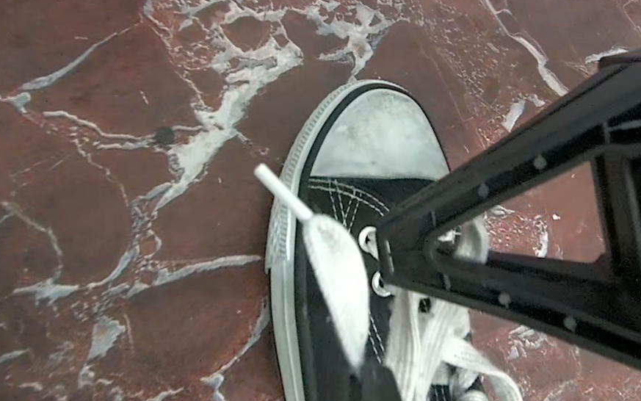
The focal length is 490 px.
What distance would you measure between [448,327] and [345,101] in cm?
11.3

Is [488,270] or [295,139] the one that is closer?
[488,270]

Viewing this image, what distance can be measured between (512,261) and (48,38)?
8.33 inches

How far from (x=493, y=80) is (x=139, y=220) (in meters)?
0.235

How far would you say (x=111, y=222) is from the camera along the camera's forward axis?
211 millimetres

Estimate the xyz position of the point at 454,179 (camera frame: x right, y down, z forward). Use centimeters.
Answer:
(3.5, -0.5, 12.6)

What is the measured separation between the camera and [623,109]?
0.097 m

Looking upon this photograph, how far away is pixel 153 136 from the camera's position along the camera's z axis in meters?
0.226

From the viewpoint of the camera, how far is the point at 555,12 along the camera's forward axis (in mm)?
377

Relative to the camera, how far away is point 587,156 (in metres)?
0.104

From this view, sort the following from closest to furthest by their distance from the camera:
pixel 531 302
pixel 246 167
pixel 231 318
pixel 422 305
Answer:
pixel 531 302, pixel 422 305, pixel 231 318, pixel 246 167

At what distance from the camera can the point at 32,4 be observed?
0.223 meters

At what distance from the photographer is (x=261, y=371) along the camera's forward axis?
0.216 meters

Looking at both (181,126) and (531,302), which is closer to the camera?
(531,302)

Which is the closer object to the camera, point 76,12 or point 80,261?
point 80,261

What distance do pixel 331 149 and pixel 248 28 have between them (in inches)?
3.59

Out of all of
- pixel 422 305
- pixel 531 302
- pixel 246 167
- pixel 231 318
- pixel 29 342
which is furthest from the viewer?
pixel 246 167

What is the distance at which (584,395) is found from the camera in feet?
0.887

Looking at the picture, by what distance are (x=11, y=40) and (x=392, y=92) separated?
6.71 inches

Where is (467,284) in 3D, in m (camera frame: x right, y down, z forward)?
(0.038, 0.019, 0.130)

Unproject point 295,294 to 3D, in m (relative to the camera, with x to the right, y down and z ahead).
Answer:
(-0.009, 0.033, 0.204)

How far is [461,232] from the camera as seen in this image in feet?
0.439

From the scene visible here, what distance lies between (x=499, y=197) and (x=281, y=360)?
0.120 m
